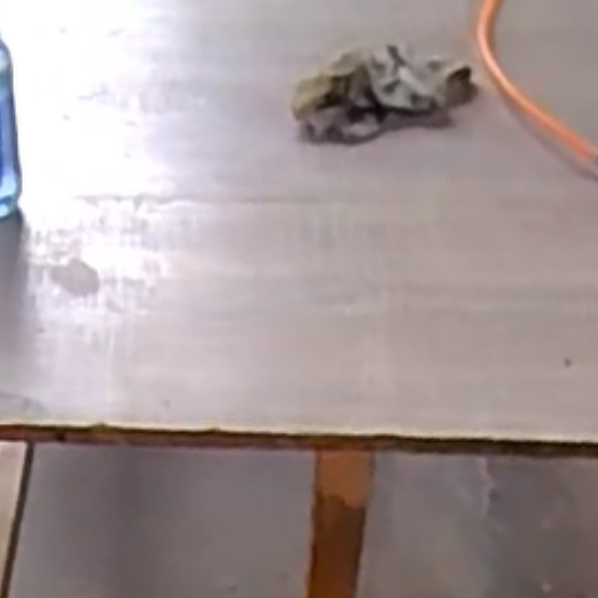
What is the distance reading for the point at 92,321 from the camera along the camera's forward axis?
1.045m

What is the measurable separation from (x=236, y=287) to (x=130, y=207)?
0.135 metres

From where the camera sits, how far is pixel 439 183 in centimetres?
121.8

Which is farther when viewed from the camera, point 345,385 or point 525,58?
point 525,58

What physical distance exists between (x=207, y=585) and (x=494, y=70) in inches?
33.45

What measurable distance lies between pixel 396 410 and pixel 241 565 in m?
0.920

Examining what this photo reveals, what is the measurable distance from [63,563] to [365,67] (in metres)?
0.927

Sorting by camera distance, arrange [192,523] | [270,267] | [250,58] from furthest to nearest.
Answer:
[192,523] > [250,58] > [270,267]

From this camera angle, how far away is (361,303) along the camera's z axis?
3.552 feet

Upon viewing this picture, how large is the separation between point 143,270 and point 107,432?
0.178m

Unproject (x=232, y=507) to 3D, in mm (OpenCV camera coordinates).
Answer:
(-85, 268, 1782)

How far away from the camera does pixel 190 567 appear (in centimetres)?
185.1

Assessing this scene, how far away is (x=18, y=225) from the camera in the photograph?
1143 millimetres

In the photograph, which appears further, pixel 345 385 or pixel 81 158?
pixel 81 158

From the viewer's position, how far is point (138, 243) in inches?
44.00

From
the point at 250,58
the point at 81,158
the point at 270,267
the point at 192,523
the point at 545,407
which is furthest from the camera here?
the point at 192,523

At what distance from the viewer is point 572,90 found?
1349 millimetres

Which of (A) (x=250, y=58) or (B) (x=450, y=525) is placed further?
(B) (x=450, y=525)

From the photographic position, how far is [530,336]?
105.6cm

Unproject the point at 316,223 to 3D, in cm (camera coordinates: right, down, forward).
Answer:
(1.4, -6.3, 116.8)

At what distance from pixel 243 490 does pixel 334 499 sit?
0.680 metres

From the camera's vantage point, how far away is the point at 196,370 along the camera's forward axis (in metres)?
1.004

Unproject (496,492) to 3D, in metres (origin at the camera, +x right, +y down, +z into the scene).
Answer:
(0.252, 0.248, 1.811)
